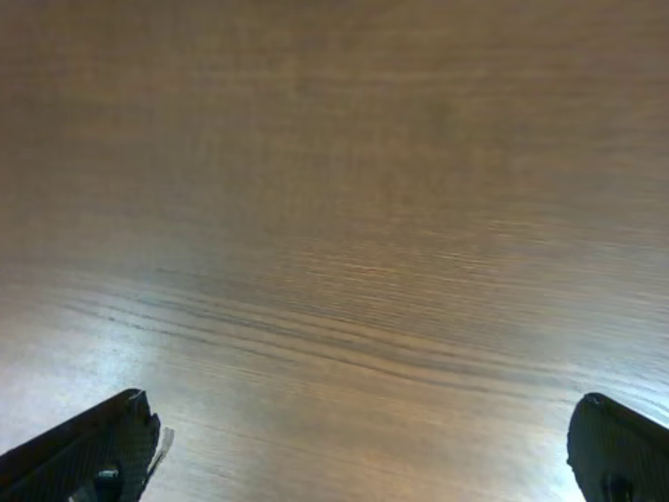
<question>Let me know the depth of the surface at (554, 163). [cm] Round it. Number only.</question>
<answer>23</answer>
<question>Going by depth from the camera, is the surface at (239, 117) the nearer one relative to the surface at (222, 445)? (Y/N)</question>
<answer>Y</answer>
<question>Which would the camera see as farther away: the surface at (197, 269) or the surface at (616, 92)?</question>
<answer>surface at (197, 269)</answer>
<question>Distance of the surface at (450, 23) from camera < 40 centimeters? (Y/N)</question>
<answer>Y</answer>
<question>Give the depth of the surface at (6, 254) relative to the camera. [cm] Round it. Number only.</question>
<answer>38</answer>
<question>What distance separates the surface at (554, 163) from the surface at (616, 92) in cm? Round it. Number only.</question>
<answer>4</answer>
